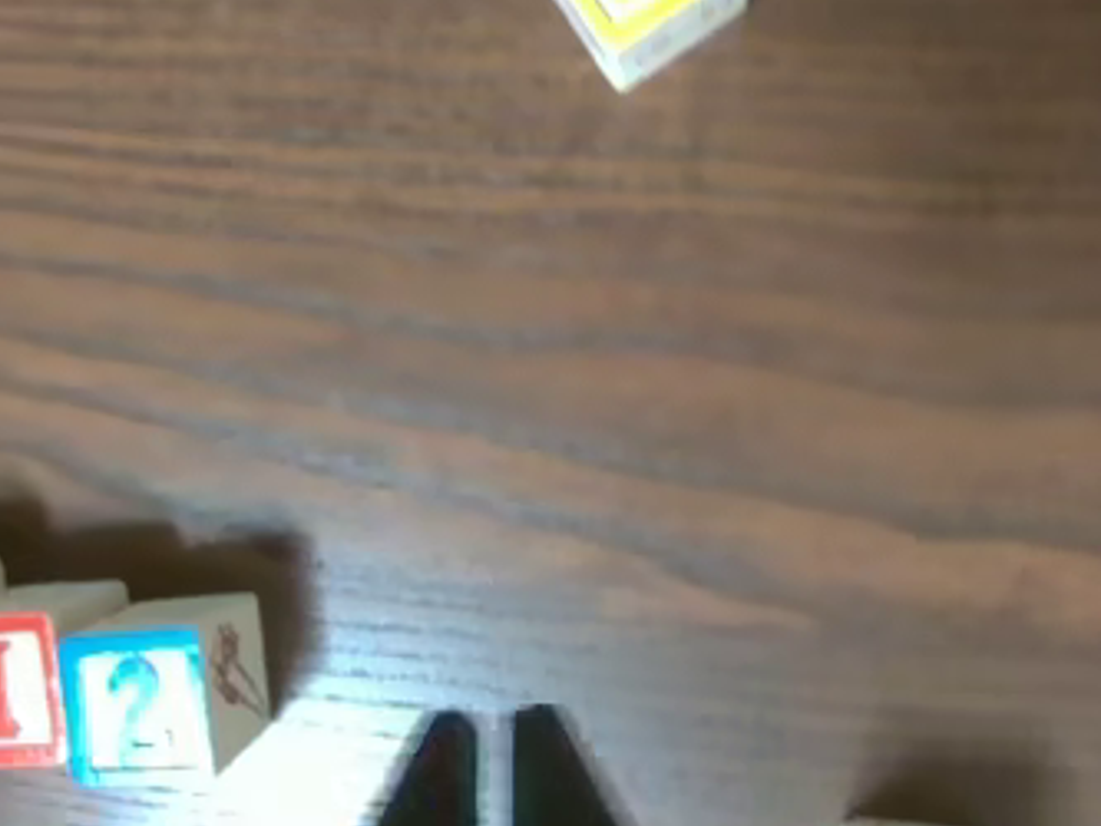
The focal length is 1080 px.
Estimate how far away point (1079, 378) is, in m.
0.20
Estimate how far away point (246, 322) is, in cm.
22.8
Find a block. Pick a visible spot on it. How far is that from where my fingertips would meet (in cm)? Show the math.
Where the fingertips would meet: at (477, 789), depth: about 9.5 cm
Block: at (163, 665), depth: about 20.2 cm
Forward = object depth - fingertip depth = 20.2 - 9.5 = 10.7 cm
Right of the fingertips: about -5.9 cm
Down from the fingertips: about 1.6 cm
Distance = sqrt(forward^2 + right^2 + down^2) = sqrt(10.7^2 + (-5.9)^2 + 1.6^2) = 12.3 cm
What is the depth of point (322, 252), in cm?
22.4
